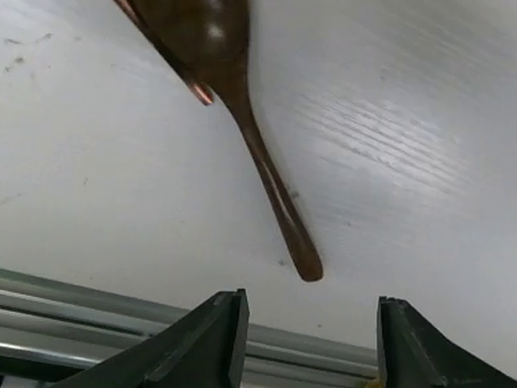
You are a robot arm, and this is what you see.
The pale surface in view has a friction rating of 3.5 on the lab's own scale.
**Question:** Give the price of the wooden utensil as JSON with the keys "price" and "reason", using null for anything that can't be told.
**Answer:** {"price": null, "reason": "The photo doesn't show what it cost."}

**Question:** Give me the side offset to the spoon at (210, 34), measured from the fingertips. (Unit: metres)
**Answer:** 0.030 metres to the left

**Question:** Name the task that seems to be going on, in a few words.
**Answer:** Possibly picking up a spoon

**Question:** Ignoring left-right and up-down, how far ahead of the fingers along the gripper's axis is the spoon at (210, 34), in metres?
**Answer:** 0.066 metres

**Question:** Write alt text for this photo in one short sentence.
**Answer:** A dark brown wooden spoon lies on a pale surface, with two black gripper fingers at the bottom edge.

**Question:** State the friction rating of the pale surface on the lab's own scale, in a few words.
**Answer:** 3.5 on the lab's scale

